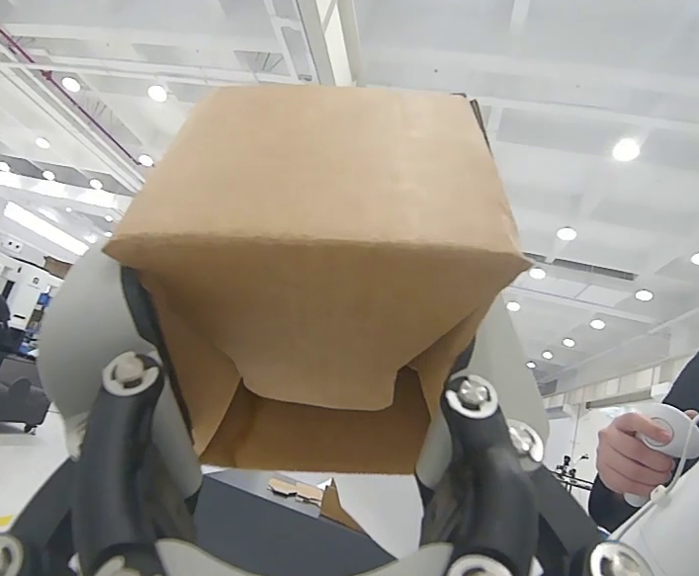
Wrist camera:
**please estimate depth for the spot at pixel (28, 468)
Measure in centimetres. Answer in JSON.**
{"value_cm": 311.4}

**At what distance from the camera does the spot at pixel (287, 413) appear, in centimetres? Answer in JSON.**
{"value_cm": 14.6}

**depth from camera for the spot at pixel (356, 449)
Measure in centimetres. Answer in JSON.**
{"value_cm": 13.9}

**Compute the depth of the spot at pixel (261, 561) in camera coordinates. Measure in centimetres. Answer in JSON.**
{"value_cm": 101.3}

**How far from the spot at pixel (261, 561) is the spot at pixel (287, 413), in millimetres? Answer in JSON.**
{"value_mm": 1045}

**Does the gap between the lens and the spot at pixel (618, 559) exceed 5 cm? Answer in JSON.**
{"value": true}

